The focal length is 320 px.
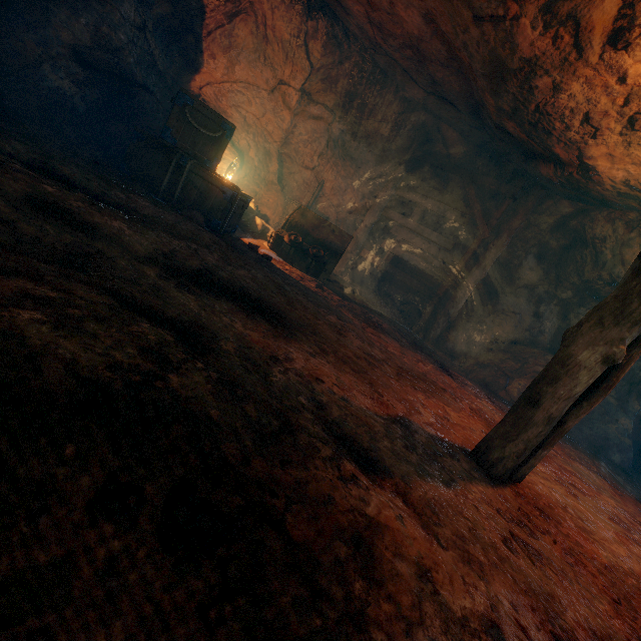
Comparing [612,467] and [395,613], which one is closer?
[395,613]

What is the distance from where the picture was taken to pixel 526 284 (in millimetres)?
9016

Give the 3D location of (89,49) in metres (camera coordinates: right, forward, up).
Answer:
(-4.17, 5.79, 4.89)

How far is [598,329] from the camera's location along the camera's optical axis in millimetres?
2494

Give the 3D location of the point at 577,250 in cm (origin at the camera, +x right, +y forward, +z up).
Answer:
(632, 788, 171)

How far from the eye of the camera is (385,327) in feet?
21.1

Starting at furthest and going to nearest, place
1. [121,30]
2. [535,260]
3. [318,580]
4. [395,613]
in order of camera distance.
[535,260]
[121,30]
[395,613]
[318,580]

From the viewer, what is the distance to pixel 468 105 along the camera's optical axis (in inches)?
278

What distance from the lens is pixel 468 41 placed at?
4867mm

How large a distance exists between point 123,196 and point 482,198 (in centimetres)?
908

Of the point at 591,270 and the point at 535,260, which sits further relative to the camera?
the point at 535,260

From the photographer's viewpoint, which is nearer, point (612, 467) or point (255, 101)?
point (612, 467)

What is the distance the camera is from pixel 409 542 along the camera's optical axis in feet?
4.53

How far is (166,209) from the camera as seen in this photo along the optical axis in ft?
14.6

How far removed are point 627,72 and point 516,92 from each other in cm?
135

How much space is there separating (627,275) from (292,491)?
9.93ft

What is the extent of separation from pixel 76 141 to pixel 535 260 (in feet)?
35.4

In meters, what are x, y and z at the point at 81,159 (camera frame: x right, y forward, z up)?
(-3.71, 4.98, 2.50)

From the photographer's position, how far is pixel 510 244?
29.0ft

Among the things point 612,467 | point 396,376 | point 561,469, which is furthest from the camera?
point 612,467

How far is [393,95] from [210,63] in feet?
15.5

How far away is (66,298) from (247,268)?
115 inches

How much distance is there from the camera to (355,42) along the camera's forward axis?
7773mm
